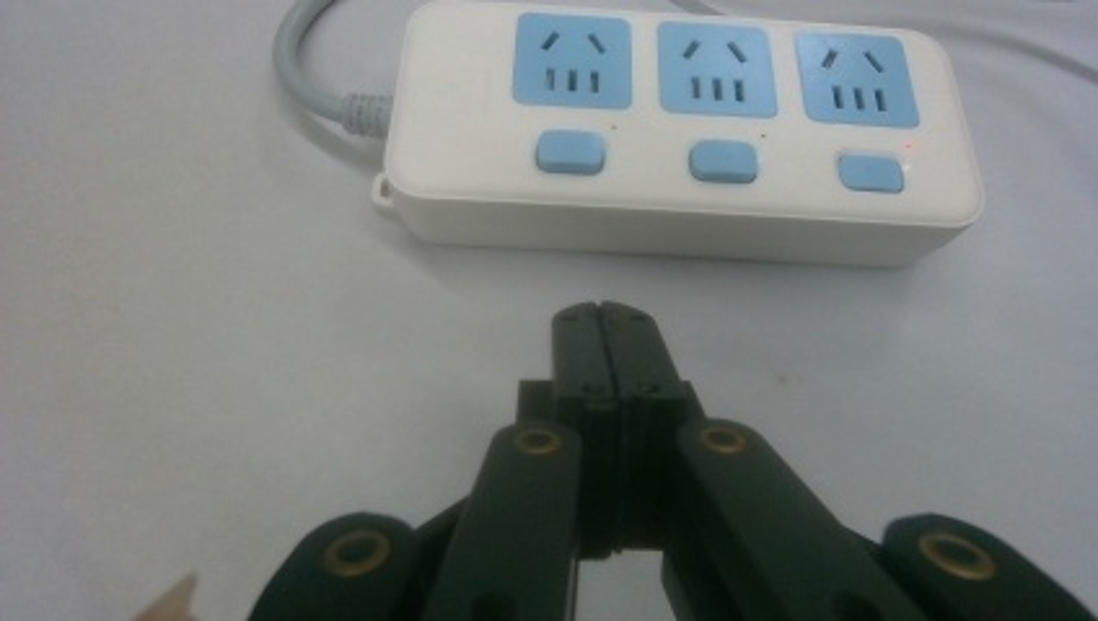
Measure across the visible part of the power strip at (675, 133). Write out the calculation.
True size: about 16.5 cm
Edges: (388, 118), (972, 149)
Size in the image = sqrt((972 - 388)^2 + (149 - 118)^2) = 585 px
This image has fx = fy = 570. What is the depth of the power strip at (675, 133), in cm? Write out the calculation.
Depth = focal length * true size / size in the image = 570 * 16.5 / 585 = 16.1 cm
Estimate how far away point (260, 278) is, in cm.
16.9
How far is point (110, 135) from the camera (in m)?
0.183
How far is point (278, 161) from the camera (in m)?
0.182
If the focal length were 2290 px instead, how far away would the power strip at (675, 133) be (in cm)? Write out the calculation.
Depth = focal length * true size / size in the image = 2290 * 16.5 / 585 = 64.6 cm
